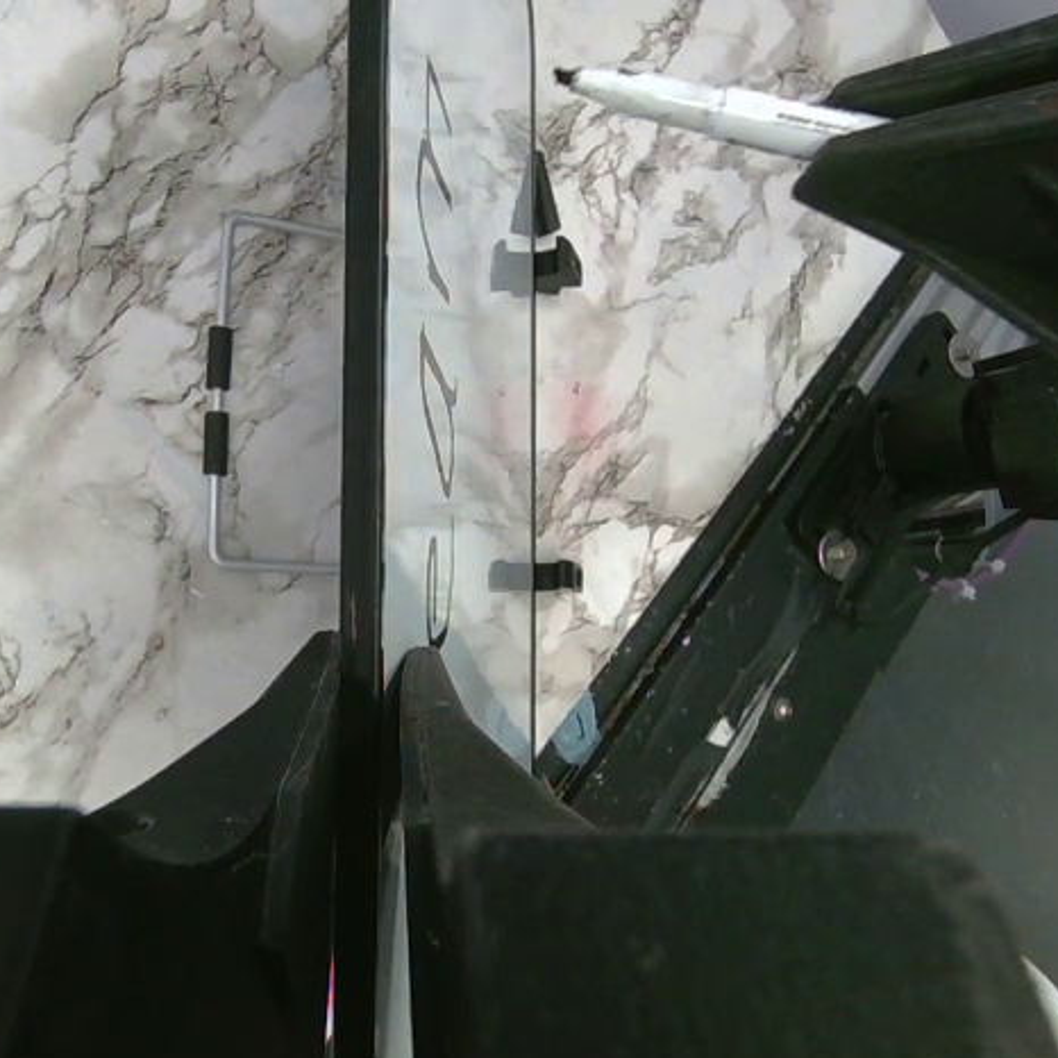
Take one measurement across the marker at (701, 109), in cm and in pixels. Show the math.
Physical size ≈ 5.4 cm
Opposite edges: (557, 80), (833, 136)
Size in pixels = √((833 − 557)² + (136 − 80)²) = 282 px
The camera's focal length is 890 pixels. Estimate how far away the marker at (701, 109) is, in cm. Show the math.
Depth = focal length × physical size / size in pixels = 890 × 5.4 / 282 = 17.0 cm
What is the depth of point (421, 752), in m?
0.10
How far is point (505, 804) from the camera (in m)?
0.08
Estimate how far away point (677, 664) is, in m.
0.47
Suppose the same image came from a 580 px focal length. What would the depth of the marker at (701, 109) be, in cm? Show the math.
Depth = focal length × physical size / size in pixels = 580 × 5.4 / 282 = 11.1 cm
